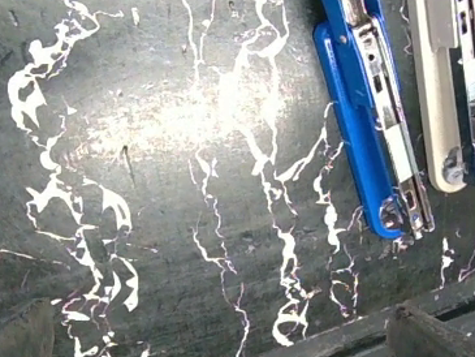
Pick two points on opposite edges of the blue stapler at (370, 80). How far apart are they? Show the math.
True span ≈ 3.8 cm
Edge pixels: (329, 90), (396, 74)
Span in the image = √((396 − 329)² + (90 − 74)²) = 69 px
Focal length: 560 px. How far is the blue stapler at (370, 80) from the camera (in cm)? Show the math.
Depth = focal length × true span / span in the image = 560 × 3.8 / 69 = 30.8 cm
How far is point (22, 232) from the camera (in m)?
0.299
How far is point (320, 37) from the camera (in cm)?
31.1
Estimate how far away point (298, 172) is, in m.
0.347
